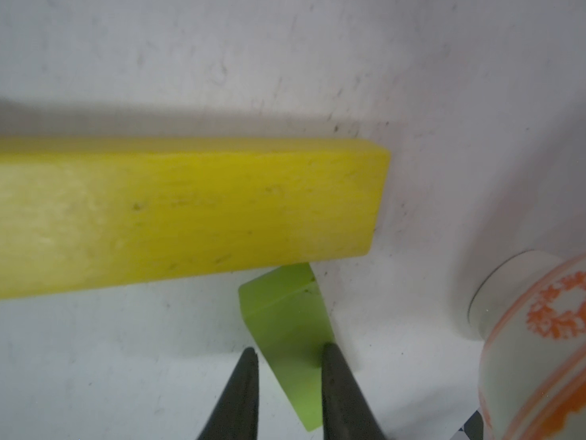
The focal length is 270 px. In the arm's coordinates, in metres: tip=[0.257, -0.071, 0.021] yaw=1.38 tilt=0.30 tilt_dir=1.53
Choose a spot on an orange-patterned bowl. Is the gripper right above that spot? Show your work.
Orange-patterned bowl: pixel (553, 335)
Going straight down, the gripper lands at: (284, 364)
Offset right in the picture ≈ 0.080 m
Offset up in the picture ≈ 0.017 m
Picture right, in the arm's axes = (cos(yaw), sin(yaw)) = (cos(1.38), sin(1.38)) = (0.190, 0.982)
Picture up, in the arm's axes = (-sin(yaw), cos(yaw)) = (-0.982, 0.190)
Move = offset right · picture right + offset up · picture up = 0.080 · (0.190, 0.982) + 0.017 · (-0.982, 0.190) = (-0.001, 0.082) m
New position = tip + move = (0.257, -0.071) + (-0.001, 0.082) = (0.256, 0.011) m
Distance to move = √((-0.001)² + 0.082²) = 0.082 m
Lined up (within 0.02 m)? 0.082 ≥ 0.02, so no
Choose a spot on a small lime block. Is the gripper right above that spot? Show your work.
Small lime block: pixel (281, 305)
Going straight down, the gripper lands at: (284, 364)
Offset right in the picture ≈ -0.004 m
Offset up in the picture ≈ 0.029 m
Picture right, in the arm's axes = (cos(yaw), sin(yaw)) = (cos(1.38), sin(1.38)) = (0.190, 0.982)
Picture up, in the arm's axes = (-sin(yaw), cos(yaw)) = (-0.982, 0.190)
Move = offset right · picture right + offset up · picture up = -0.004 · (0.190, 0.982) + 0.029 · (-0.982, 0.190) = (-0.029, 0.002) m
New position = tip + move = (0.257, -0.071) + (-0.029, 0.002) = (0.228, -0.069) m
Distance to move = √((-0.029)² + 0.002²) = 0.029 m
Lined up (within 0.02 m)? 0.029 ≥ 0.02, so no
